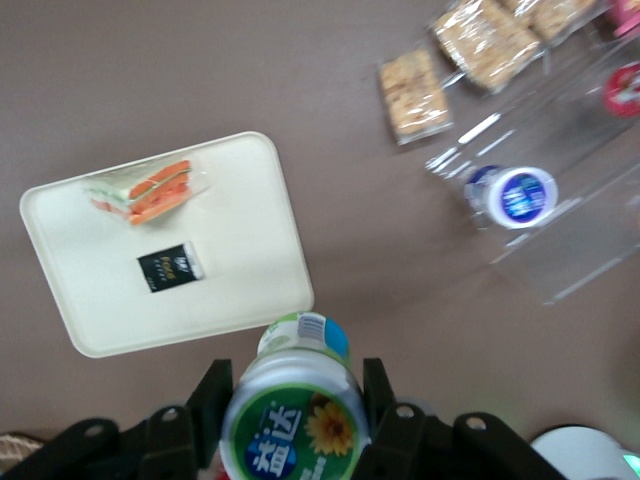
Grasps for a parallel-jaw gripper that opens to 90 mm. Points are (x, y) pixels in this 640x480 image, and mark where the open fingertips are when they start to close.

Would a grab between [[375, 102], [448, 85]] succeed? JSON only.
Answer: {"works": true}

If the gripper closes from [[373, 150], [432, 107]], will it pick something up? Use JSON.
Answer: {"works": false, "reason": "finger_hits_object"}

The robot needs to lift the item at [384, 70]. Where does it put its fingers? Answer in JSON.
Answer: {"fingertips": [[378, 106], [446, 87]]}

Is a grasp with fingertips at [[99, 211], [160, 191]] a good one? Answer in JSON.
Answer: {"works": false, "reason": "slips"}

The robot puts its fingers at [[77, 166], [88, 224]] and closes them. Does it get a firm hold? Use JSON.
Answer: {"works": false, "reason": "slips"}

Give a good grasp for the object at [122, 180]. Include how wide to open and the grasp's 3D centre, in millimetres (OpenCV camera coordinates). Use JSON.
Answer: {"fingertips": [[111, 170], [147, 232]], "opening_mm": 83, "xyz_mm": [-235, -47, 461]}

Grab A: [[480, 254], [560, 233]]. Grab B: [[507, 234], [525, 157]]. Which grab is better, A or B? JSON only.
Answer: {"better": "B", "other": "misses"}

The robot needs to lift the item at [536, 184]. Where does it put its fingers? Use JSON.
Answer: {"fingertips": [[496, 233], [520, 155]]}

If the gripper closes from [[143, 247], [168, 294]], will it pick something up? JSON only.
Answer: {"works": true}

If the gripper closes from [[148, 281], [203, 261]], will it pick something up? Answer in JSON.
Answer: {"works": true}

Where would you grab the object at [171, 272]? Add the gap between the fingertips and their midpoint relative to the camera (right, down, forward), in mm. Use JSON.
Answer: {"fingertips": [[163, 241], [182, 289]], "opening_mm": 75, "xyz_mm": [-216, 36, 548]}

